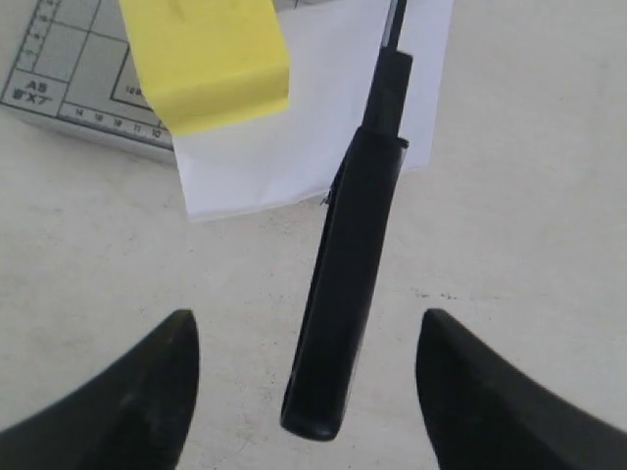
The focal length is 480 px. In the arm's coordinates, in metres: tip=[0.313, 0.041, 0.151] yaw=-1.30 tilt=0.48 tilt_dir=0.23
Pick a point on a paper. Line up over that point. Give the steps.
Paper: at (277, 161)
Where the gripper would land: (306, 330)
Error right in the picture ≈ -0.014 m
Error up in the picture ≈ 0.076 m
Picture right, in the arm's axes = (cos(yaw), sin(yaw)) = (cos(-1.30), sin(-1.30)) = (0.267, -0.964)
Picture up, in the arm's axes = (-sin(yaw), cos(yaw)) = (0.964, 0.267)
Move = error right × picture right + error up × picture up = -0.014 × (0.267, -0.964) + 0.076 × (0.964, 0.267) = (0.070, 0.034) m
New position = tip + move = (0.313, 0.041) + (0.070, 0.034) = (0.383, 0.075) m
Distance to move = √(0.070² + 0.034²) = 0.078 m
Lined up before moving (within 0.02 m)? 0.078 ≥ 0.02, so no
